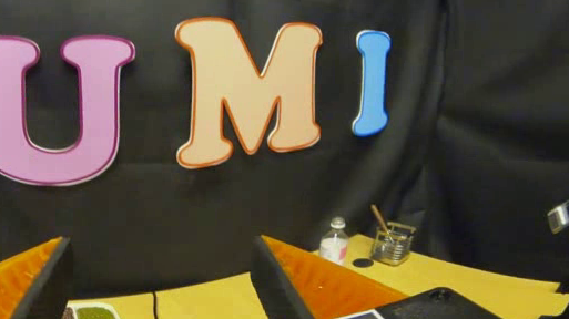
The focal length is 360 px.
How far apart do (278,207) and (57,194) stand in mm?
474

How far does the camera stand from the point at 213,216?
72.0 cm

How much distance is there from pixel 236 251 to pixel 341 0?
0.702 metres

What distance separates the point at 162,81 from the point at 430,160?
98.8cm

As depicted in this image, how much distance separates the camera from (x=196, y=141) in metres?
0.634

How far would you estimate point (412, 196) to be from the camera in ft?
3.903

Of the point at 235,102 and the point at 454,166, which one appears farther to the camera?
the point at 454,166

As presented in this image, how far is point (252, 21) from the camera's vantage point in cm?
64.1

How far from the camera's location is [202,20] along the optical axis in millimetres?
568

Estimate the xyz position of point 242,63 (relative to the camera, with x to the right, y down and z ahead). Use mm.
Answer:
(-75, -203, 639)

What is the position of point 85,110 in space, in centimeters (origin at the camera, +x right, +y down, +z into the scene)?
(-32.6, -8.5, 51.4)

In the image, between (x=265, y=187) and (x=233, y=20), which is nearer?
(x=233, y=20)

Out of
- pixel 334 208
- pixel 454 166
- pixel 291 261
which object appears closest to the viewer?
pixel 291 261

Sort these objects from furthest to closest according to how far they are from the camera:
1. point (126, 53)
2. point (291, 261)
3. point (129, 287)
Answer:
1. point (129, 287)
2. point (126, 53)
3. point (291, 261)

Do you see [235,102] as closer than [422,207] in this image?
Yes

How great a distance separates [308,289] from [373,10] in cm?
90.5

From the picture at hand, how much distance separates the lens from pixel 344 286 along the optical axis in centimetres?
12.1

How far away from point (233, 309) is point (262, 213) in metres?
0.250

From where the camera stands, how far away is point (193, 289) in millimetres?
727

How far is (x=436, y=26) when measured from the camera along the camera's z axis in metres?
1.054

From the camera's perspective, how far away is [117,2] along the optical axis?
1.618ft

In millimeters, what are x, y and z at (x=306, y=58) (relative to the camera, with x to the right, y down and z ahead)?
(54, -239, 733)

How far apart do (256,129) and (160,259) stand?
36.2 cm
